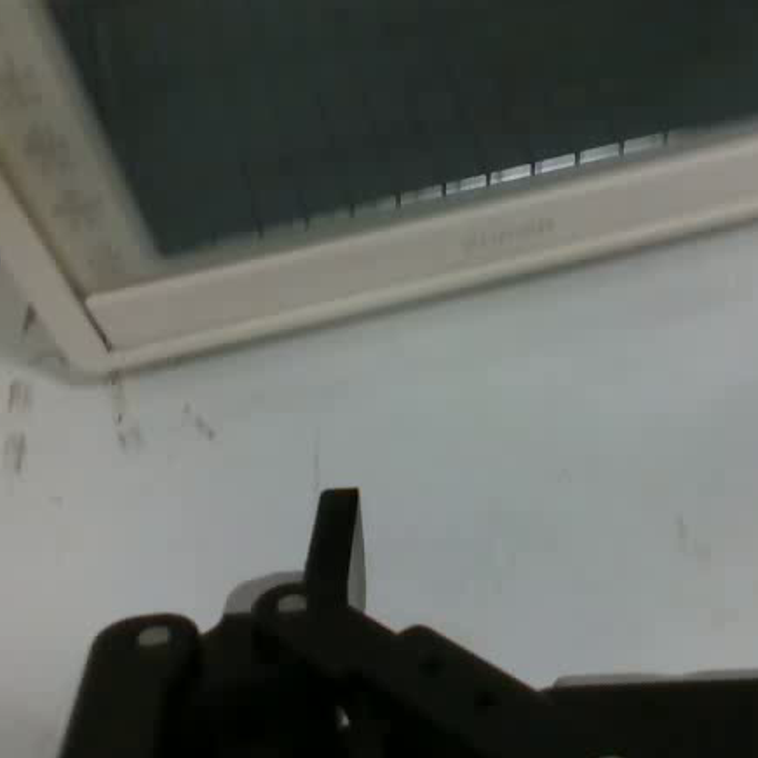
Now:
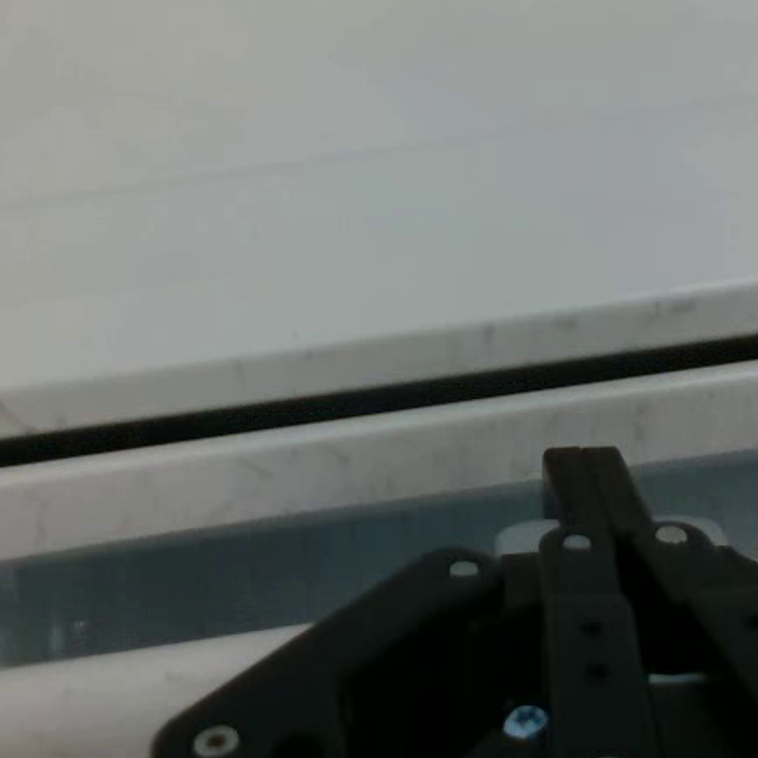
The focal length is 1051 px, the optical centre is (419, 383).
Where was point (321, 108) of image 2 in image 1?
out of view
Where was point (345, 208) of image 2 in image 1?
out of view
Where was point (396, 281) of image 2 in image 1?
out of view
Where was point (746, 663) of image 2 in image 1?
on the gripper
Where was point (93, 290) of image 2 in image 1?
out of view
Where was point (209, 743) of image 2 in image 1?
on the gripper
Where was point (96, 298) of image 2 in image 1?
out of view
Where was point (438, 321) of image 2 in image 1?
out of view
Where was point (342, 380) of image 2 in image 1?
out of view
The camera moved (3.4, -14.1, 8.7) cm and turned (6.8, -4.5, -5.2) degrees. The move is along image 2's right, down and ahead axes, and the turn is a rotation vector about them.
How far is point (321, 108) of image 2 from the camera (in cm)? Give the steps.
In image 1: out of view, so can't triangulate
Estimated depth ~ 24.5 cm
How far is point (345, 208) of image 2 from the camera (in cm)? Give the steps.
In image 1: out of view, so can't triangulate
Estimated depth ~ 22.7 cm
